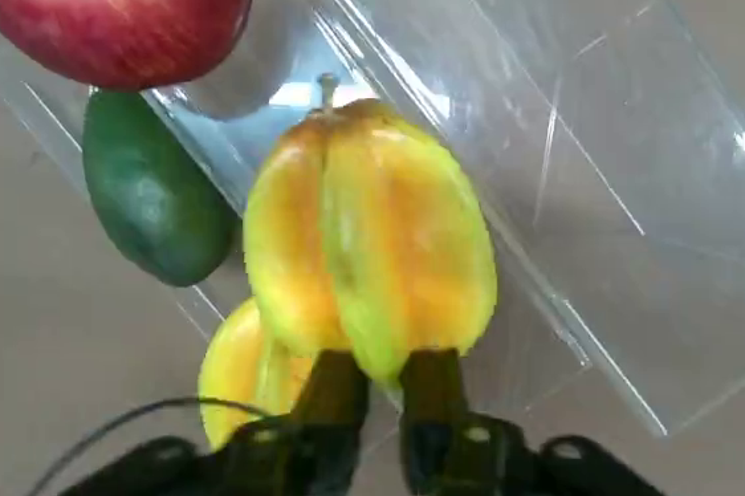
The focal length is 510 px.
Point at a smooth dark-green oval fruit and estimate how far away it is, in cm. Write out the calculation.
Position in the image: (162, 212)
Endpoints: (86, 117), (210, 272)
Size in pixels = √((210 - 86)² + (272 - 117)²) = 198 px
Physical size ≈ 8.7 cm
Depth = focal length · physical size / size in pixels = 510 · 8.7 / 198 = 22.4 cm
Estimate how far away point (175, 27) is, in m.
0.14
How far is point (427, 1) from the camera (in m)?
0.28
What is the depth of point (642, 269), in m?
0.30
